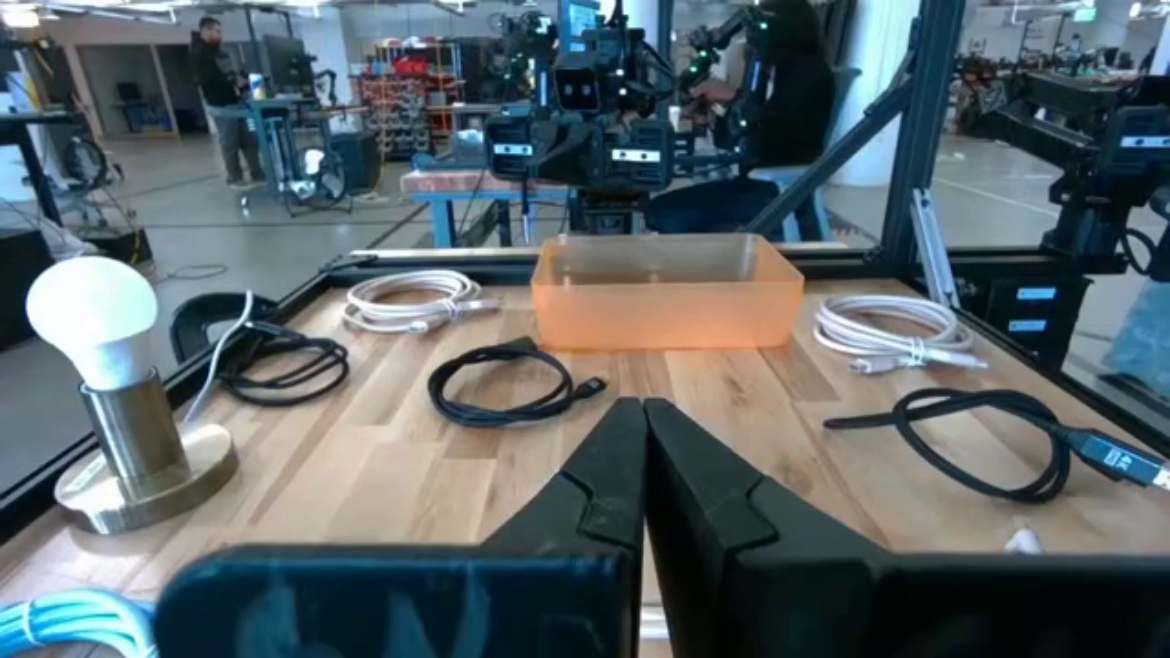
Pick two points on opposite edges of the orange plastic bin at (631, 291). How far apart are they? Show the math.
Actual span ≈ 24.3 cm
Edges: (532, 291), (801, 291)
Span in the image = 801 - 532 = 269 px
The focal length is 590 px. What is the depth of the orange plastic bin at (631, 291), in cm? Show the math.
Distance = focal length * actual span / span in the image = 590 * 24.3 / 269 = 53.3 cm
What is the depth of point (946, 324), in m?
0.571
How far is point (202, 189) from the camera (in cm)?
541.4
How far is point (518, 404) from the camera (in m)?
0.476
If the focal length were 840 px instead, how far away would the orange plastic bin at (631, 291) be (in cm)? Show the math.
Distance = focal length * actual span / span in the image = 840 * 24.3 / 269 = 75.9 cm
